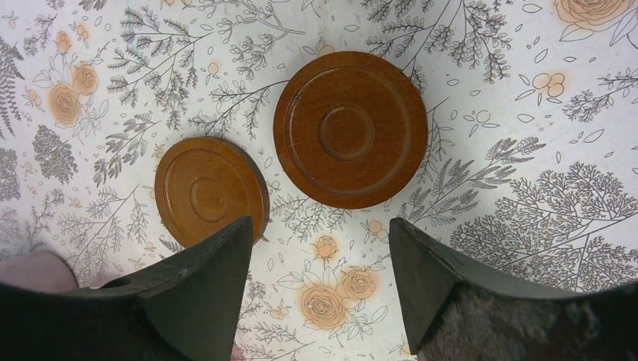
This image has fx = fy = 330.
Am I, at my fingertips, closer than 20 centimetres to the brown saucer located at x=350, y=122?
yep
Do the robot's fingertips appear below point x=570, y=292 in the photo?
nope
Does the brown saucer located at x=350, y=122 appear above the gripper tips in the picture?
yep
